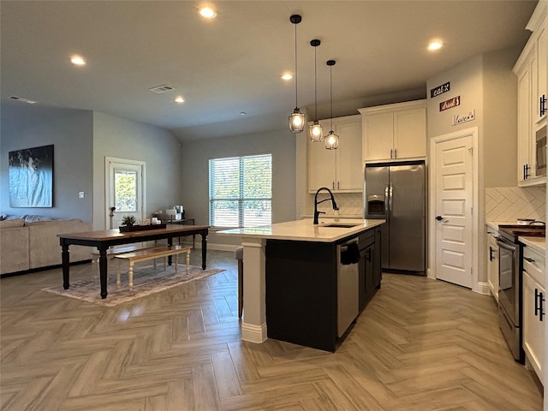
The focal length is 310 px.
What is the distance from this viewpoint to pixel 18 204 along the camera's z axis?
24.9ft

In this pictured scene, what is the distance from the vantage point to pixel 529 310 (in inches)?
79.3

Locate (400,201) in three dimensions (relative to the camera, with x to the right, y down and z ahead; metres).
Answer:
(1.99, -0.06, 4.93)

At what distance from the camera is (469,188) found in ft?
13.2

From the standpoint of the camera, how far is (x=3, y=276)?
4.73 m

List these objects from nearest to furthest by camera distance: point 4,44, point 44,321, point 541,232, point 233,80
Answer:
1. point 541,232
2. point 44,321
3. point 4,44
4. point 233,80

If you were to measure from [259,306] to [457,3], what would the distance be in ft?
10.6

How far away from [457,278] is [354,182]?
90.2 inches

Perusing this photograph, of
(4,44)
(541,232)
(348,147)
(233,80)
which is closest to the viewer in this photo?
(541,232)

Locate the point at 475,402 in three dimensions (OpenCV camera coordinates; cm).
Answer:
(114, 112, 178)

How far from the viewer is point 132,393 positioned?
6.19ft

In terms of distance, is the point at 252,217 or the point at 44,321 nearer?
the point at 44,321

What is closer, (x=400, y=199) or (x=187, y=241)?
(x=400, y=199)

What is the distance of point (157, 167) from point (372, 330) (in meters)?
6.43

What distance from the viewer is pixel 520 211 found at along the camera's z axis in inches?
148

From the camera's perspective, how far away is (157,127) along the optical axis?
7605 millimetres

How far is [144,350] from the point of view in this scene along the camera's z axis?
2436 mm

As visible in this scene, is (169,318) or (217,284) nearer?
(169,318)

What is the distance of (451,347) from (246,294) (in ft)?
5.48

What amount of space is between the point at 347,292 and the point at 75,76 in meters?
4.75

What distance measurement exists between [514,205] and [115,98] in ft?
20.5

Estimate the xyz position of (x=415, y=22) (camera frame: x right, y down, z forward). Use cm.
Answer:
(143, -185, 317)

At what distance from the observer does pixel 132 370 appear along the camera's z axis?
215 centimetres
